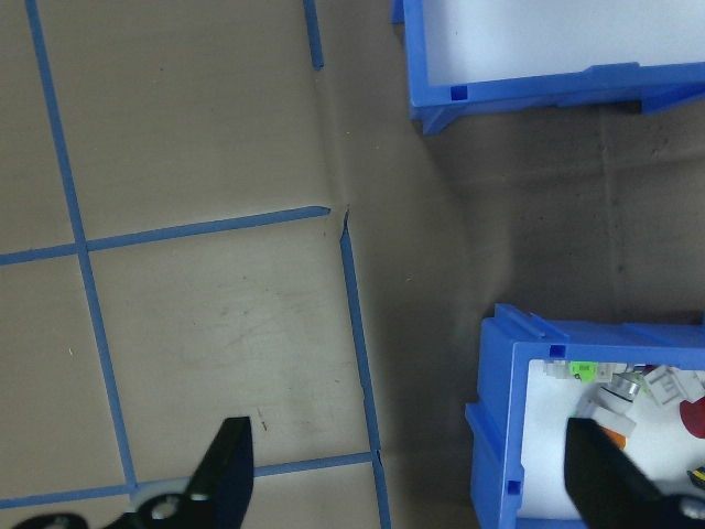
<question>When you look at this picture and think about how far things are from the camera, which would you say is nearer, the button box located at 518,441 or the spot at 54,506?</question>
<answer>Going with the button box located at 518,441.</answer>
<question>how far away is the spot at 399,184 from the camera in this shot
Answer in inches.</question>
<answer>Around 18in.</answer>
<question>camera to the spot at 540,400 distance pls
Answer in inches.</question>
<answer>Roughly 18in from the viewpoint.</answer>
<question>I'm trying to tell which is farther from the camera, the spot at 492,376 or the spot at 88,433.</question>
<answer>That's the spot at 88,433.</answer>
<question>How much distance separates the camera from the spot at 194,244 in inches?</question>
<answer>Approximately 18in.</answer>
